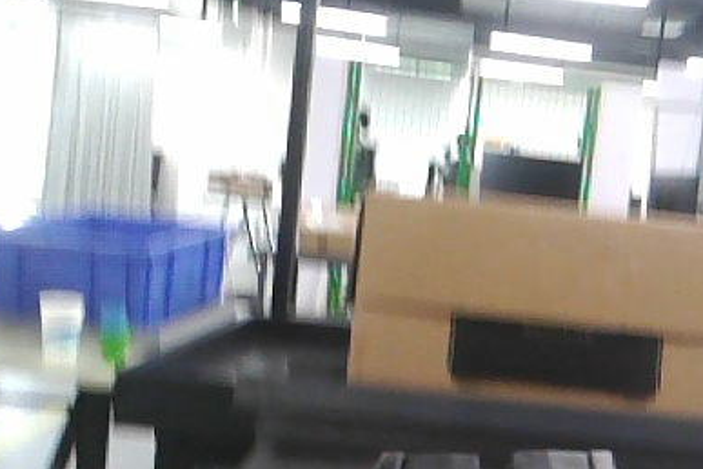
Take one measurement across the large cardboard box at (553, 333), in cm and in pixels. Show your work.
Physical size ~ 20.8 cm
Edges: (547, 400), (566, 212)
Size in pixels = sqrt((566 - 547)**2 + (400 - 212)**2) = 189 px
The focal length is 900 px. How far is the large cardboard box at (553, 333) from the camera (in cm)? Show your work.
Depth = focal length * physical size / size in pixels = 900 * 20.8 / 189 = 99.0 cm
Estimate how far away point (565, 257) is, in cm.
98.2
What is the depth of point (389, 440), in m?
0.957
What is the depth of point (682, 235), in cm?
99.3
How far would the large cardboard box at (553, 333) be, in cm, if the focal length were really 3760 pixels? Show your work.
Depth = focal length * physical size / size in pixels = 3760 * 20.8 / 189 = 413.8 cm
